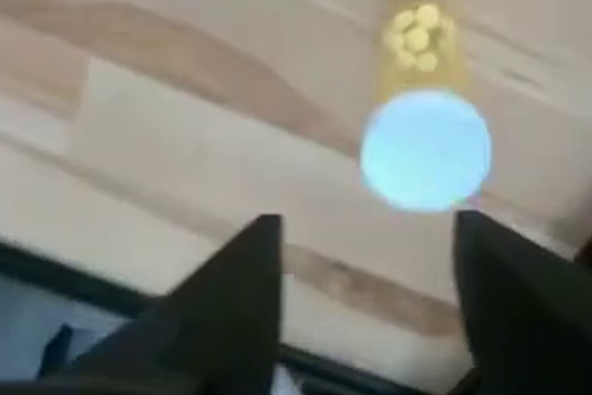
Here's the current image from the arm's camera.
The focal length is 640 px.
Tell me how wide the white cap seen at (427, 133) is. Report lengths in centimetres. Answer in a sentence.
I'd say 2.7 cm.
